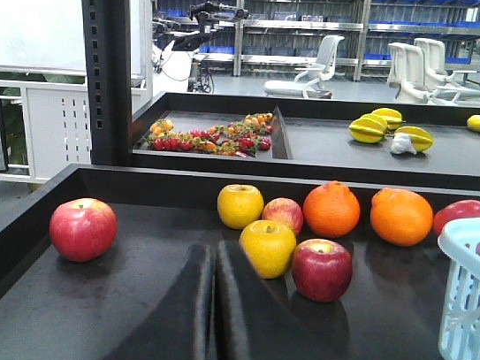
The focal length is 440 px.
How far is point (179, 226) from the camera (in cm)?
77.7
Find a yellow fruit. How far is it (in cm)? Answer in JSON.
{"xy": [267, 248], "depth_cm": 60.7}
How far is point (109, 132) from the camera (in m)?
0.847
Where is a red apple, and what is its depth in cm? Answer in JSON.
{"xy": [323, 269], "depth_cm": 56.0}
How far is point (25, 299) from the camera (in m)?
0.567
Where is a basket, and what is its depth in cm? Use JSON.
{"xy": [476, 305], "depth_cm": 42.3}
